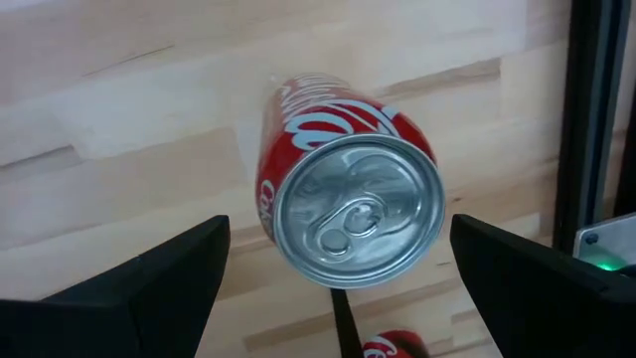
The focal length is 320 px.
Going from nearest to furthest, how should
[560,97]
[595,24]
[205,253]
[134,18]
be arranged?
[205,253] → [134,18] → [595,24] → [560,97]

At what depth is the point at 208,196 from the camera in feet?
0.737

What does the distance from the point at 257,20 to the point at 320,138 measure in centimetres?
12.6

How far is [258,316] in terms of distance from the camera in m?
0.269

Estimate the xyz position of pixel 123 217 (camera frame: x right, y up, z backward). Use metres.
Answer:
(-0.135, -0.028, -0.222)

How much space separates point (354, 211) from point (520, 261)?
45 millimetres

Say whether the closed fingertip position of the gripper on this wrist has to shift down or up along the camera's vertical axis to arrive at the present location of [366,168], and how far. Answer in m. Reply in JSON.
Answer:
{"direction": "up", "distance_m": 0.021}

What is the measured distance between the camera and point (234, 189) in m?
0.225

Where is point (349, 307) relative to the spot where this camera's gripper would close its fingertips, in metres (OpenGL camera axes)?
(0.014, -0.083, -0.141)

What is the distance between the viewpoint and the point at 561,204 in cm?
25.5

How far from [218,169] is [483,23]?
0.644 feet

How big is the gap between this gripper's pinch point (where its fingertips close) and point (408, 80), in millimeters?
140

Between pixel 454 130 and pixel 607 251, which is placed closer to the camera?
pixel 454 130

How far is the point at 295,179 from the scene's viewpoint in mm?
93

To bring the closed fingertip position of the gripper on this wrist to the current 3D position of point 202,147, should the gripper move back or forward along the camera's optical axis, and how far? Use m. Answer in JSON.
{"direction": "forward", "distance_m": 0.102}

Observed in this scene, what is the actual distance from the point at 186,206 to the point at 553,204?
11.33 inches

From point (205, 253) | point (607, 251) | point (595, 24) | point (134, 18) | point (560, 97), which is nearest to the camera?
point (205, 253)

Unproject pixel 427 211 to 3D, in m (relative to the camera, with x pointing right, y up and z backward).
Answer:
(0.035, -0.011, -0.103)

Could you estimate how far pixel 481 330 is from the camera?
1.013ft

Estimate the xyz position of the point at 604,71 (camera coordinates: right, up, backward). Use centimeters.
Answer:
(18.5, 6.9, -20.6)

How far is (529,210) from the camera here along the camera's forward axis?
0.262 metres

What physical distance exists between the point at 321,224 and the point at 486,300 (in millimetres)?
51

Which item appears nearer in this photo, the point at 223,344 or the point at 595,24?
the point at 595,24

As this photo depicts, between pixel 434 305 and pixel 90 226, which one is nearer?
pixel 90 226

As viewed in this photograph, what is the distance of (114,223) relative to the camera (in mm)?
222

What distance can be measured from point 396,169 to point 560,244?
0.257m

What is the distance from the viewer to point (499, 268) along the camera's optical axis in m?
0.083
